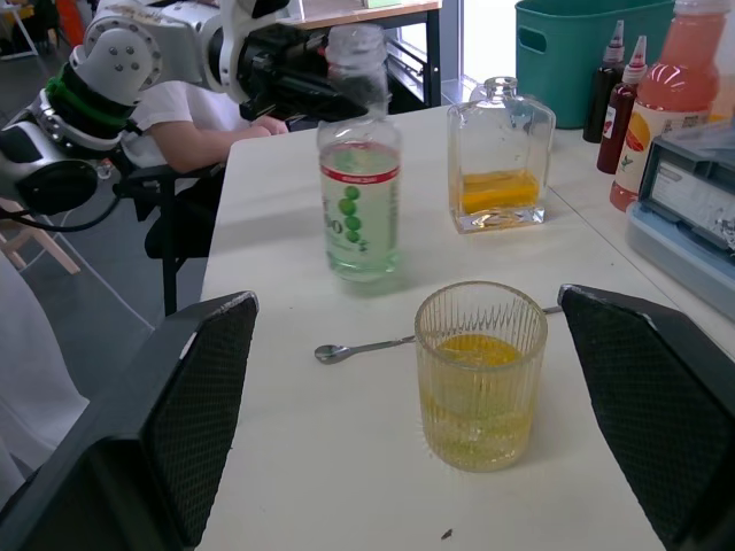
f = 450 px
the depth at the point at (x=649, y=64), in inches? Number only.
22.6
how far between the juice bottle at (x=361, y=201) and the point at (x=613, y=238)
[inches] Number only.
10.2
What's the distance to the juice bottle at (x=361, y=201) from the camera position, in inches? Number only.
13.5
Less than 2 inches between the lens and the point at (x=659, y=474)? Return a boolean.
false
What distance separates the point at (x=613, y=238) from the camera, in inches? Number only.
16.9
